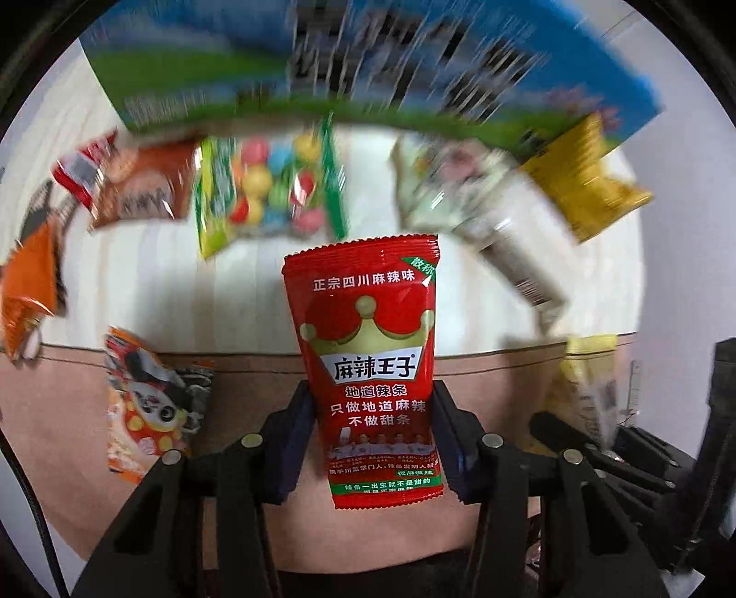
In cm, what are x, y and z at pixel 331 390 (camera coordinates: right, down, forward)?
(-1.4, 2.8, 10.2)

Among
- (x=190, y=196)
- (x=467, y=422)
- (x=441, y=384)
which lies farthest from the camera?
(x=190, y=196)

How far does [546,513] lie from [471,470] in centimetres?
2.9

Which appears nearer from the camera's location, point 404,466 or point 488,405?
point 404,466

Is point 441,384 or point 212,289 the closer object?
point 441,384

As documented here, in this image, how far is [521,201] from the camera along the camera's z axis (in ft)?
0.553

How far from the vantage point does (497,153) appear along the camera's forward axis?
168 mm

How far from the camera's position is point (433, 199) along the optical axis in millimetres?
158

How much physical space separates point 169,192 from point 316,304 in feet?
0.440

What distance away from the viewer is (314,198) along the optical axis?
0.148 meters

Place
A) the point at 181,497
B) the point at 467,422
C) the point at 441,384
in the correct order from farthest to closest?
the point at 441,384
the point at 467,422
the point at 181,497

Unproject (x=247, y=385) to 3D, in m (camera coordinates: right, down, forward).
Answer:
(-0.067, 0.039, 0.142)

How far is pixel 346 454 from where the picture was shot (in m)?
0.107

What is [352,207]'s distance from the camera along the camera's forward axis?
15.0cm

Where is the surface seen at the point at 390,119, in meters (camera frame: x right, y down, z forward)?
(0.012, -0.117, 0.143)

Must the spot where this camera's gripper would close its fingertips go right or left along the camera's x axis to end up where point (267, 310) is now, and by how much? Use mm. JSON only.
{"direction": "left", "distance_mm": 53}

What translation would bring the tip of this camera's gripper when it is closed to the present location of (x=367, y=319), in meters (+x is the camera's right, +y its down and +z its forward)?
(-0.001, -0.033, -0.035)

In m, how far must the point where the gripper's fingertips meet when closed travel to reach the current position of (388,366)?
0.036

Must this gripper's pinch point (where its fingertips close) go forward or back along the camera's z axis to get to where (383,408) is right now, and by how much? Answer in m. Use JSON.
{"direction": "back", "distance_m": 0.027}

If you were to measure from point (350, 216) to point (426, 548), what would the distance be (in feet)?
0.787

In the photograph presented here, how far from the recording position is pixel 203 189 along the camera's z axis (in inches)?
5.39

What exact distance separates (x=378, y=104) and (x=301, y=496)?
0.239m

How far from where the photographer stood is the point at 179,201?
134mm

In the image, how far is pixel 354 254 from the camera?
0.300 ft

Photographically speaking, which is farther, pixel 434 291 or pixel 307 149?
pixel 307 149

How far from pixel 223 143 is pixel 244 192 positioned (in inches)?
1.67

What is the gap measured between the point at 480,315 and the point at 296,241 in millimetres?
114
